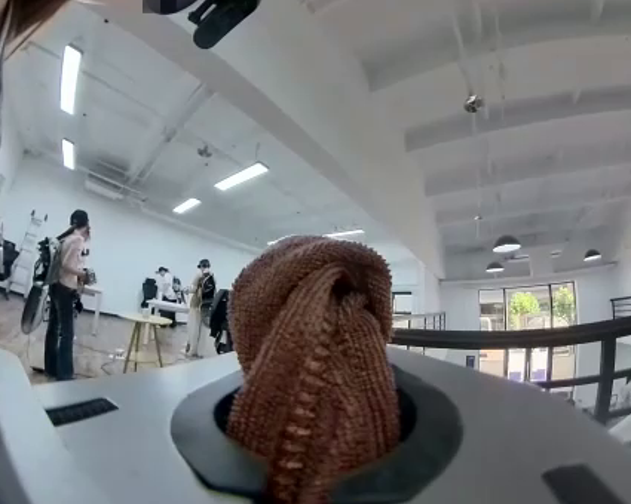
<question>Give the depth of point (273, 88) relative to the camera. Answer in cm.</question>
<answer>112.6 cm</answer>
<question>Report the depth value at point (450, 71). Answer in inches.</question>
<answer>77.0 in</answer>
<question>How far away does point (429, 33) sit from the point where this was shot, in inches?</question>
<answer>60.6 in</answer>
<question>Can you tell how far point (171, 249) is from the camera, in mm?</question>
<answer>6392 mm</answer>
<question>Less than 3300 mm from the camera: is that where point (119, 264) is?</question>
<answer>no</answer>
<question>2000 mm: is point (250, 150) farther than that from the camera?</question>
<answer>yes</answer>
